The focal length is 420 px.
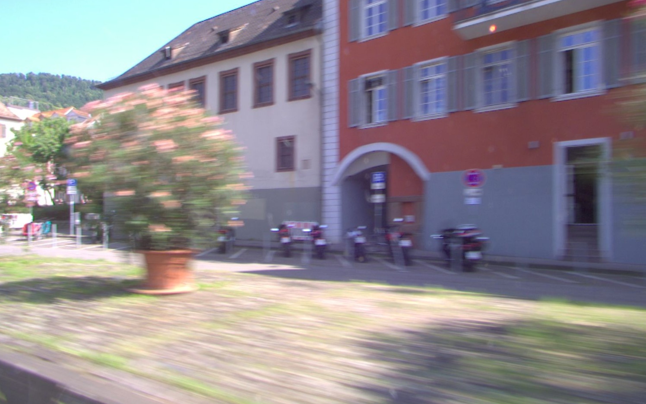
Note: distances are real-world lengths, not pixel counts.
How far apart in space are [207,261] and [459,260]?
26.5 ft

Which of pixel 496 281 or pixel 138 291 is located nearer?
pixel 138 291

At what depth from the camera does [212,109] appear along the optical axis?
6040mm

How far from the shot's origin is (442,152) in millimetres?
16725

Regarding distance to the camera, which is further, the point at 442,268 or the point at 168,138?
the point at 442,268

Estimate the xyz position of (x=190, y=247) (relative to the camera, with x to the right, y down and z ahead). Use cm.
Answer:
(-202, 68, 651)

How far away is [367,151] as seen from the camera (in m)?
19.0

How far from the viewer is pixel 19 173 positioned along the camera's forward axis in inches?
378

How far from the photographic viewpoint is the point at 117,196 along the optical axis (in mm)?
5094

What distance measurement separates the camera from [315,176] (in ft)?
67.6

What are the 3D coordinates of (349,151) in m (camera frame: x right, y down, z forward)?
(1.21, -2.23, 19.55)

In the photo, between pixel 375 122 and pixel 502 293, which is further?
pixel 375 122

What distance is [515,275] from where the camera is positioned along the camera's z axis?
1169 centimetres

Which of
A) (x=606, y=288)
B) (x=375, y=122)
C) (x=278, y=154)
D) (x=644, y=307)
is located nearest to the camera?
(x=644, y=307)

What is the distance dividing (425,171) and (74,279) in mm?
13371

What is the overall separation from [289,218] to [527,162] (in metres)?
11.2

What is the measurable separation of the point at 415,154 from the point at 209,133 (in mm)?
13176

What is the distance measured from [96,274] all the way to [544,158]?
45.3 feet

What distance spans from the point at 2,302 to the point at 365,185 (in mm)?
17302

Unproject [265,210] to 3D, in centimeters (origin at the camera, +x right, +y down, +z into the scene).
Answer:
(-300, 42, 2211)

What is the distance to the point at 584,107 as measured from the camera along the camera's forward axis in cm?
1389

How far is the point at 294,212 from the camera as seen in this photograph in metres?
21.1

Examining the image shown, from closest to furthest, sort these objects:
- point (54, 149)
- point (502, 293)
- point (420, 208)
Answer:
point (502, 293) → point (420, 208) → point (54, 149)
